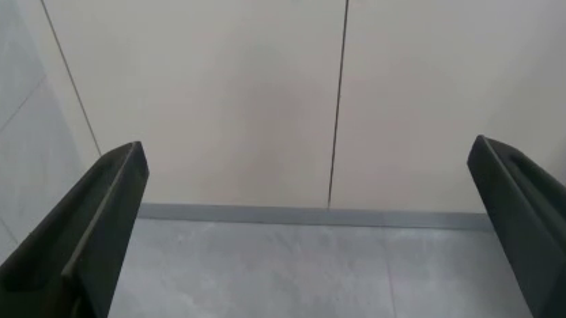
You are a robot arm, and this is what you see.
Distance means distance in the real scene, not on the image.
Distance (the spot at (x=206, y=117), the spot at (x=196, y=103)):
3cm.
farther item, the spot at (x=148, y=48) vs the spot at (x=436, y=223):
The spot at (x=436, y=223).
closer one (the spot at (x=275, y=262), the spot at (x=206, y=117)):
The spot at (x=206, y=117).
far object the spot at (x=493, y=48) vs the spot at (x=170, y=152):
The spot at (x=170, y=152).
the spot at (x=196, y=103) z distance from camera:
70cm.
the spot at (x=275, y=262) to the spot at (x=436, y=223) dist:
35cm.
